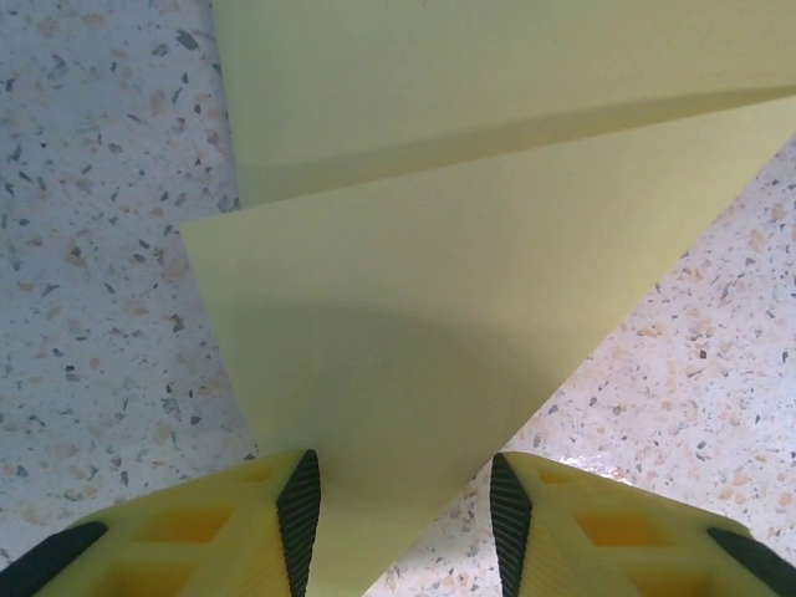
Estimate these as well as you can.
- Up or down in image to aim the jaws at the yellow sheet located at (399, 317): Up
- forward reach from the jaw tips to the yellow sheet located at (399, 317): 26 mm
